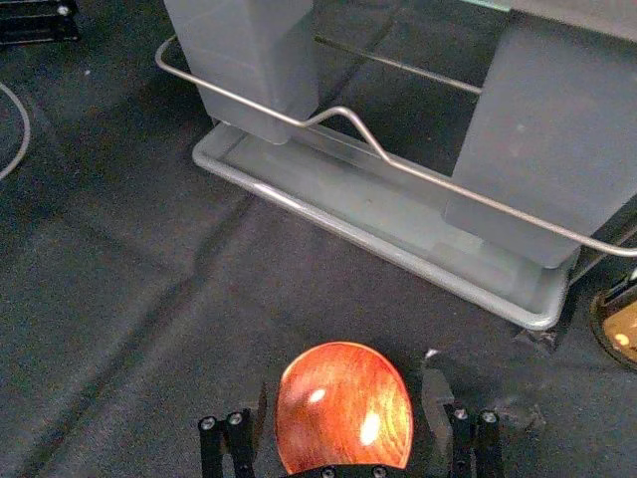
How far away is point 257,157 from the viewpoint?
0.270 meters

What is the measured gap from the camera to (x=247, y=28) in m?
0.166

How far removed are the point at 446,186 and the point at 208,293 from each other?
5.72 inches

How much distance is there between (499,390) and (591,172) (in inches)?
4.64

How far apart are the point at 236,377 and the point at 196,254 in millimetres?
80

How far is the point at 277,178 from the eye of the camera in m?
0.259

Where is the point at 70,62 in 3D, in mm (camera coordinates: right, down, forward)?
(-219, -157, 343)

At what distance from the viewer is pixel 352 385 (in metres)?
0.179

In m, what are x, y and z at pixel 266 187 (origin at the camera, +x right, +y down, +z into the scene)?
(-0.032, -0.032, 0.245)

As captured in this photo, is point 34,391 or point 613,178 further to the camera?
point 34,391

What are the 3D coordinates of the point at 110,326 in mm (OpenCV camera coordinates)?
(-118, 49, 221)

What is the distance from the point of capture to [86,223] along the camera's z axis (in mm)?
257

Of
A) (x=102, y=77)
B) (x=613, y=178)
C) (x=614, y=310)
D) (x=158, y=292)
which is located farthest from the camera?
(x=102, y=77)

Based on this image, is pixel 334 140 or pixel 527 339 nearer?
pixel 527 339

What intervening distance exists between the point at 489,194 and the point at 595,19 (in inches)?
3.30

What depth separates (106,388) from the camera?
0.671ft

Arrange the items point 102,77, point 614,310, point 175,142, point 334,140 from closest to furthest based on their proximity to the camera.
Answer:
point 614,310 < point 334,140 < point 175,142 < point 102,77

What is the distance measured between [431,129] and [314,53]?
0.122 meters

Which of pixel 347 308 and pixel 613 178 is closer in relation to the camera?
pixel 613 178

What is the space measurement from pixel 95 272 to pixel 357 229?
0.532 feet

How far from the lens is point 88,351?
21.5 centimetres

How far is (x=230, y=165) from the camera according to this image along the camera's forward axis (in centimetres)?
26.6

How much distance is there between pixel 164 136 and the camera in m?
0.293
